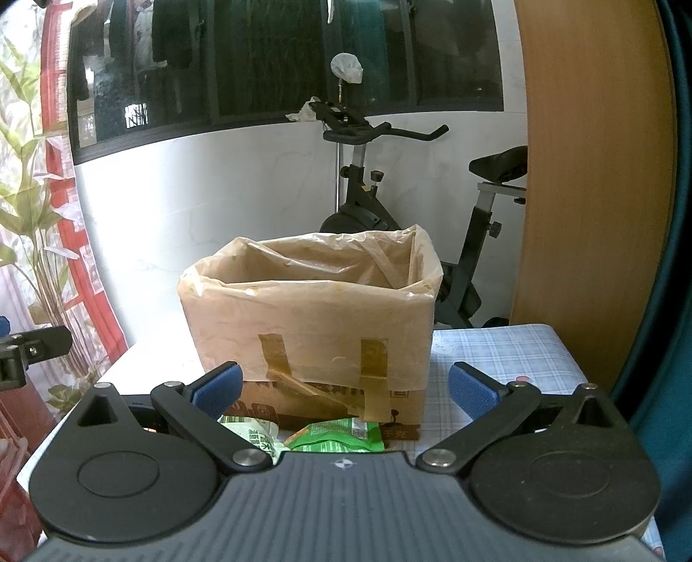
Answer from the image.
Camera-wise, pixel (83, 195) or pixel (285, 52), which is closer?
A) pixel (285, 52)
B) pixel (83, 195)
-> B
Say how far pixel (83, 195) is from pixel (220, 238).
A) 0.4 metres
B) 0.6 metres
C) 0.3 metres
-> B
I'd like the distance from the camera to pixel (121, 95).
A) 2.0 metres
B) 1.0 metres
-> B
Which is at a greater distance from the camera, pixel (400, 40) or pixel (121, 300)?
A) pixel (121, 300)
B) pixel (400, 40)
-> B
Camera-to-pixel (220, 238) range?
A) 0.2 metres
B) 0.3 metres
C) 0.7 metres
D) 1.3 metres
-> D
